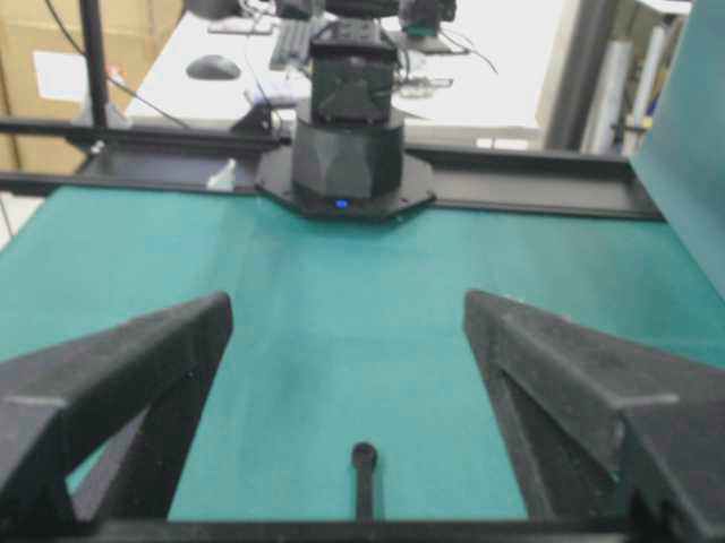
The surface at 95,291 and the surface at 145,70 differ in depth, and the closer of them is the surface at 95,291.
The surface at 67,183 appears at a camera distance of 82 cm.
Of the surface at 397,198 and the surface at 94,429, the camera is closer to the surface at 94,429.
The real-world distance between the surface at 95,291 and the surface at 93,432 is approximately 59 cm.
